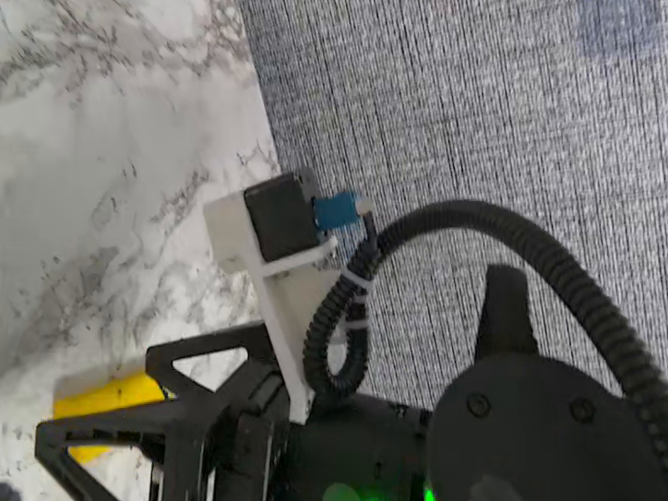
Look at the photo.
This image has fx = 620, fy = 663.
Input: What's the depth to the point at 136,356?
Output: Approximately 38.4 centimetres.
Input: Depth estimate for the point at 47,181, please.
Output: Approximately 31.3 centimetres.
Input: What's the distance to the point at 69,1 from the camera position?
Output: Approximately 33.5 centimetres.
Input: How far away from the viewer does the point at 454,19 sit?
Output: Approximately 59.4 centimetres.
